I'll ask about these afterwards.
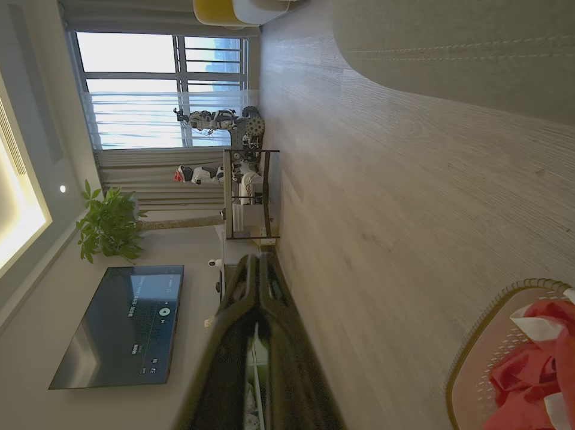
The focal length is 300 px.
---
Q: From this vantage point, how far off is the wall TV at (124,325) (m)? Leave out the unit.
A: 2.40
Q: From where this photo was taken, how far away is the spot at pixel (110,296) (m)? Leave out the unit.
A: 2.67
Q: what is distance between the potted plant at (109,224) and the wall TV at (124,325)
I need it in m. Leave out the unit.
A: 1.41
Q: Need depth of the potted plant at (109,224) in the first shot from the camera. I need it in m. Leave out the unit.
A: 3.29
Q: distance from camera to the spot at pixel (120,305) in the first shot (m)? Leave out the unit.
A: 2.58
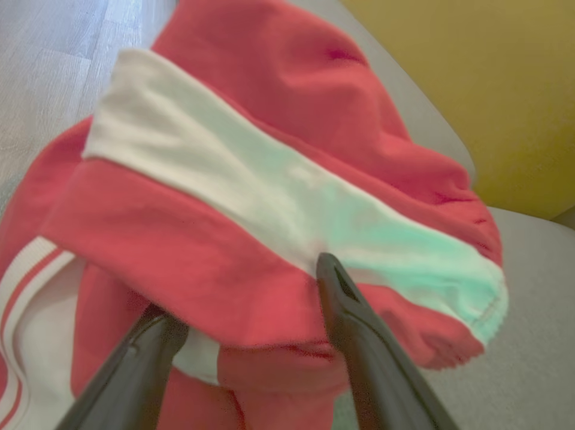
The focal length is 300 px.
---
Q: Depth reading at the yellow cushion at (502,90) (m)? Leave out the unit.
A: 0.72
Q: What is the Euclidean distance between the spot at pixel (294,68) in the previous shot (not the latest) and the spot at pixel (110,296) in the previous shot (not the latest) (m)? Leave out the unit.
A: 2.54
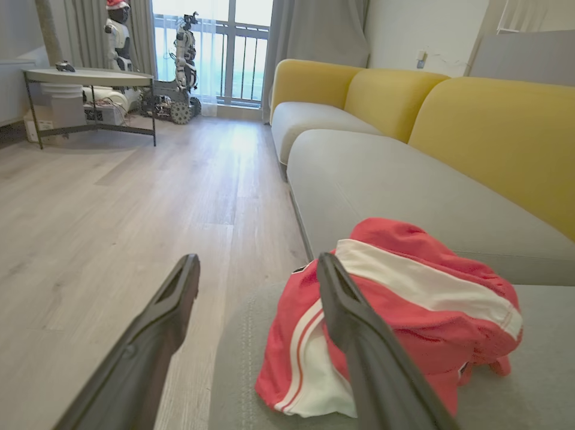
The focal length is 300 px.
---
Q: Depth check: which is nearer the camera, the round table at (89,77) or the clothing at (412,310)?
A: clothing
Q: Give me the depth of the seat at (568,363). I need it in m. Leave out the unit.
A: 0.36
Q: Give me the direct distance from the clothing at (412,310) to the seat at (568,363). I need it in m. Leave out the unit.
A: 0.26
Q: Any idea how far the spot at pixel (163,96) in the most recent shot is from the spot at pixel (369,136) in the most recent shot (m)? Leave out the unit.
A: 2.44
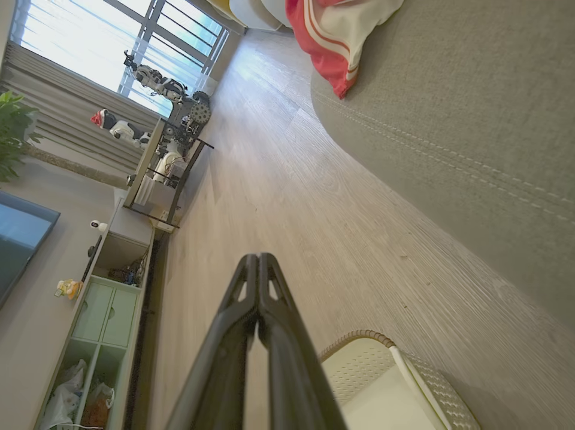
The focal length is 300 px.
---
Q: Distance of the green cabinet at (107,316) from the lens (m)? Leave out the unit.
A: 1.60
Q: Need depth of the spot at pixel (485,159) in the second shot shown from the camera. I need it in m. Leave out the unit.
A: 0.72
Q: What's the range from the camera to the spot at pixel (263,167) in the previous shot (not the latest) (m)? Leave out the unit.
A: 2.02
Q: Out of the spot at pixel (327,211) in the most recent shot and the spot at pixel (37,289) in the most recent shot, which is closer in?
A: spot at pixel (327,211) in the most recent shot
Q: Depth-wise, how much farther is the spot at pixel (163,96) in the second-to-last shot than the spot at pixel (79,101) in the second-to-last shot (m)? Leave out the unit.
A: 1.07
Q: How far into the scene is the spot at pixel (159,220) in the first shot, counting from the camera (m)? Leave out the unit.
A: 3.14
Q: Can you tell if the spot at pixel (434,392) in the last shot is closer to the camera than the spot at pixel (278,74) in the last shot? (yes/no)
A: yes
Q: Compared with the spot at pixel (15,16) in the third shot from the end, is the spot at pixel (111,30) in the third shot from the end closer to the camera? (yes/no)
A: no
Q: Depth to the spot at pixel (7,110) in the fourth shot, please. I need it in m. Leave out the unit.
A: 2.58
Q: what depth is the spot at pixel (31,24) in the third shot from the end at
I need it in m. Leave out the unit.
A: 0.85
